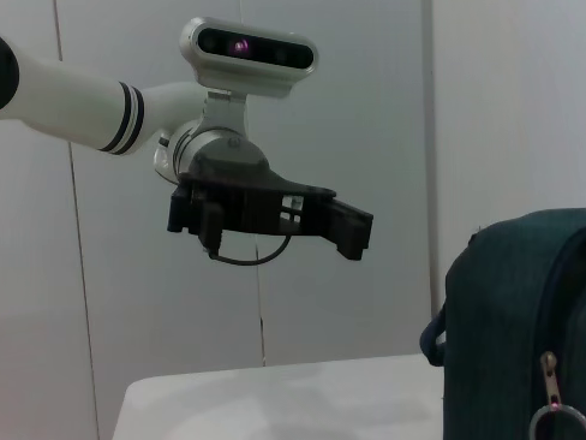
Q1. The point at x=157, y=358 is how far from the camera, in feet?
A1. 5.0ft

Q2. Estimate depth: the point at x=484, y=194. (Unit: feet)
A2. 3.9ft

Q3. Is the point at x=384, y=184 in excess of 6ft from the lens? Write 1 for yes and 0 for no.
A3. 0

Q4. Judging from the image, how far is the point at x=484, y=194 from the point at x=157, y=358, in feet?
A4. 2.5ft

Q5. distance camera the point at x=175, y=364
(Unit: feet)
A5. 5.0ft

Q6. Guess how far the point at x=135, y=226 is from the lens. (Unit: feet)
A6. 4.8ft

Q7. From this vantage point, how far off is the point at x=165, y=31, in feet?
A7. 4.4ft

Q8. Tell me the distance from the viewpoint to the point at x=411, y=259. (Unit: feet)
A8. 4.8ft

